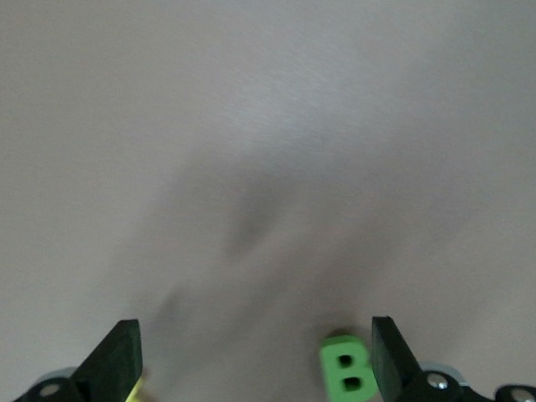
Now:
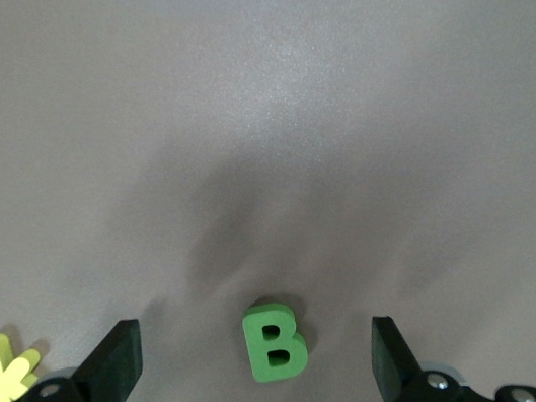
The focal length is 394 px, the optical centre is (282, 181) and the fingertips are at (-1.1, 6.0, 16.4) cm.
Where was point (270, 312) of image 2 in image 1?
[344, 343]
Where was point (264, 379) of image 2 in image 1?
out of view
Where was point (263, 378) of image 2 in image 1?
out of view
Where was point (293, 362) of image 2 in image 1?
[364, 388]
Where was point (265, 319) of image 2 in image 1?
[340, 350]
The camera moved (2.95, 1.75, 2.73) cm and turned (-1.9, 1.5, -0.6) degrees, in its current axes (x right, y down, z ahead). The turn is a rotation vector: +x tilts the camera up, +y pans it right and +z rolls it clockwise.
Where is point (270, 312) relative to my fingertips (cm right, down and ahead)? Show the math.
In image 1: (344, 343)
Lens distortion: small
Corrected for the turn = (344, 343) rotated by (1.9, -1.5, 0.6) degrees = (331, 328)
Shift in x = 331 - 270 = 61 px
Pixels from centre = 331 - 282 = 49 px
Depth = (focal length × move right - pixels from centre × move ahead) / shift = (394 × 2.95 - 49 × 2.73) / 61 = (1162.3 - 133.77) / 61 = 1028.53 / 61 = 16.9 cm
Right of the camera = (x - centre x) × depth / focal length = (270 - 282) × 16.9 / 394 = -0.5 cm
Down from the camera = (y - centre y) × depth / focal length = (312 - 181) × 16.9 / 394 = 5.6 cm
From the fingertips = (right, down, depth) - fingertips = (-0.5, 5.6, 16.9) - (-1.1, 6.0, 16.4) = (0.6, -0.4, 0.5) cm
Between the fingers? maybe
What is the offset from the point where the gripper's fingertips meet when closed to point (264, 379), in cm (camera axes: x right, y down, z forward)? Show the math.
In image 1: out of view, so can't triangulate
Estimated depth ≈ 16.6 cm
Right of the camera = (x - centre x) × depth / focal length = (264 - 282) × 16.6 / 394 = -0.8 cm
Down from the camera = (y - centre y) × depth / focal length = (379 - 181) × 16.6 / 394 = 8.3 cm
From the fingertips = (right, down, depth) - fingertips = (-0.8, 8.3, 16.6) - (-1.1, 6.0, 16.4) = (0.3, 2.3, 0.2) cm
Between the fingers? no
